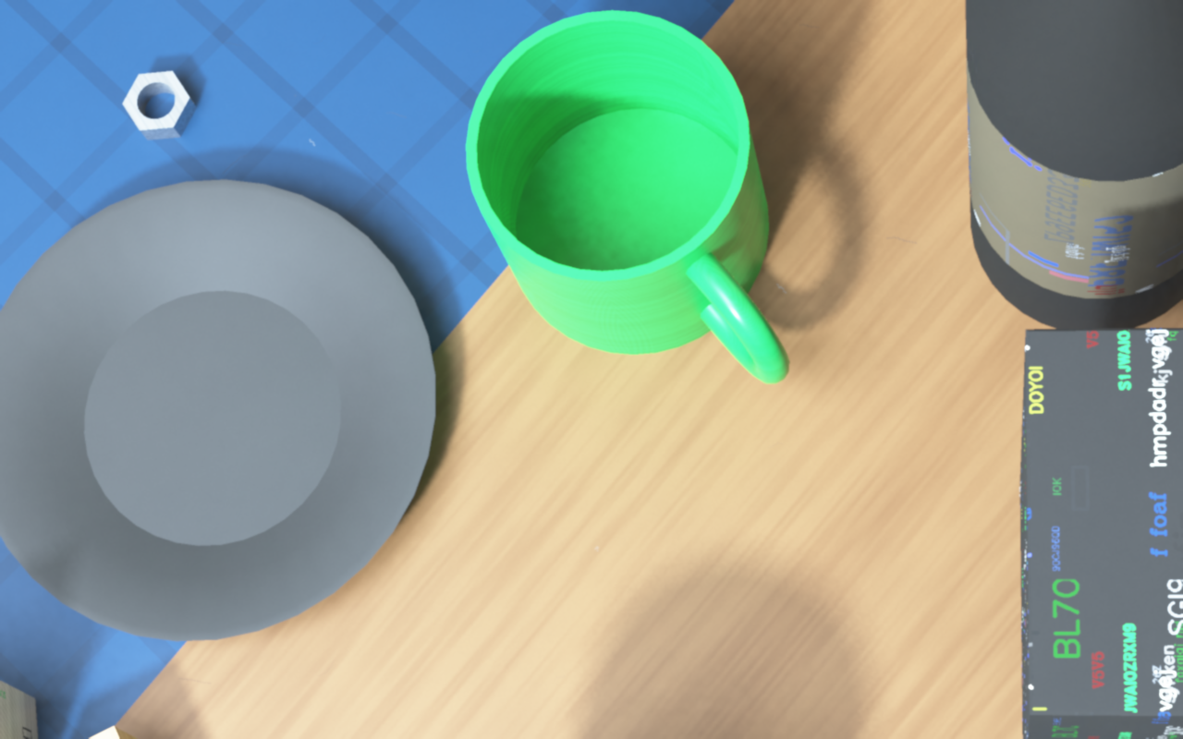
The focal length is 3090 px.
Check: the surface at [526, 131] nearer than 20 in to camera? Yes or no?
No
What depth would a depth sensor at the camera report for the nut at [152, 89]?
39.6 in
I want to know how far the mug at [626, 187] is from the camera.
38.5 in
